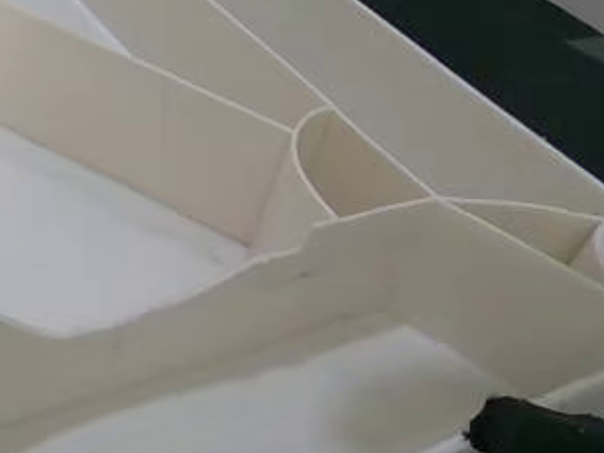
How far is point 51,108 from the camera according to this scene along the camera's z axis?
0.722 ft

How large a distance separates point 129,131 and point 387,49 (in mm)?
77

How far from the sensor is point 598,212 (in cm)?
21.2

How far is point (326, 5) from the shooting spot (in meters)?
0.256

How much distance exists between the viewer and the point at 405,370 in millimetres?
192

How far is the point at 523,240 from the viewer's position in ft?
0.638

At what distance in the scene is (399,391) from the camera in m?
0.186

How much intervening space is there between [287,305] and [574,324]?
0.061 meters

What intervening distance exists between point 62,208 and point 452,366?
102 millimetres

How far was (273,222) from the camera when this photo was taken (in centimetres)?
20.7

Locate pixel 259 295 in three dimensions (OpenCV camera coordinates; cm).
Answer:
(-0.9, 1.5, 17.3)

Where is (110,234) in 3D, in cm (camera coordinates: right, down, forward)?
(-4.7, 0.2, 20.3)

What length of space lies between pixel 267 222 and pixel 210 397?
0.187 ft

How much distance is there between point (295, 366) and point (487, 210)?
55mm

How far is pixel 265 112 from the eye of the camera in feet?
0.818

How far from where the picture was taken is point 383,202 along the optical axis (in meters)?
0.212

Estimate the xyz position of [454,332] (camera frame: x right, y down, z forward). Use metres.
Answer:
(0.035, 0.025, 0.200)
